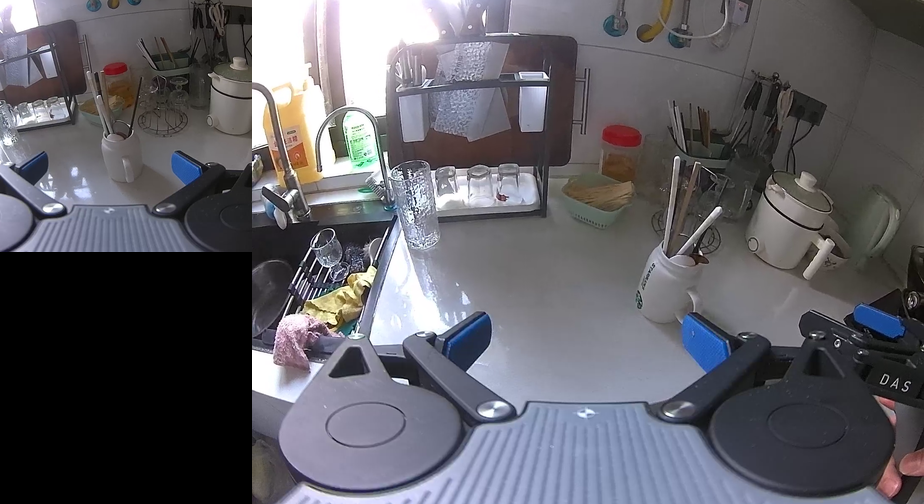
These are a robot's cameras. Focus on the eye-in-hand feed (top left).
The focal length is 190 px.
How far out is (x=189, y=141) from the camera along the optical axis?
0.552m

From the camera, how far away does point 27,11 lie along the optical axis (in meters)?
0.603

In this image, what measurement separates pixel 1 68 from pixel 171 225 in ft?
2.389

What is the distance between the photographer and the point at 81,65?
695mm

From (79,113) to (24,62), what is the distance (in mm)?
308

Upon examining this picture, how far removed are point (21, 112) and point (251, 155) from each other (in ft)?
2.791

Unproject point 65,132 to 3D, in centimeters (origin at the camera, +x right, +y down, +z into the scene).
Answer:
(-21.6, 2.7, 66.9)

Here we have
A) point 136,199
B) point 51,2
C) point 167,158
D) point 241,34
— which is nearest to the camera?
point 136,199

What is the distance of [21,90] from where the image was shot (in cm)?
69.5

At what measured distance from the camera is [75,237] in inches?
1.79

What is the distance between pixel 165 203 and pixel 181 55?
751 millimetres

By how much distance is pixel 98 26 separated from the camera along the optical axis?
66.9cm

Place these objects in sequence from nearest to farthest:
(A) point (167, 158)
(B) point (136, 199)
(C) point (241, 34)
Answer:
(B) point (136, 199) → (A) point (167, 158) → (C) point (241, 34)

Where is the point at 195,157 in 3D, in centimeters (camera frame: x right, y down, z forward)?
(18.8, 8.7, 49.5)

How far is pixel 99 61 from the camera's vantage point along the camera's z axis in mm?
747

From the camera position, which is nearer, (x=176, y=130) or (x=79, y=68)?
(x=176, y=130)

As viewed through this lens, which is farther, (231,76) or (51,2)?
(51,2)

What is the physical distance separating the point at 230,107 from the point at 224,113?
0.094 feet

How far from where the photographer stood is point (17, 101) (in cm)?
71.3

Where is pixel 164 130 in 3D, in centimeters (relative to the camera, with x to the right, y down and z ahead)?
(12.4, 1.6, 60.6)

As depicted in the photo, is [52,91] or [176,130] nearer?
[176,130]

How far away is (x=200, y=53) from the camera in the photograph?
71.8 centimetres

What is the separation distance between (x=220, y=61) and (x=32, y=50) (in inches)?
28.72
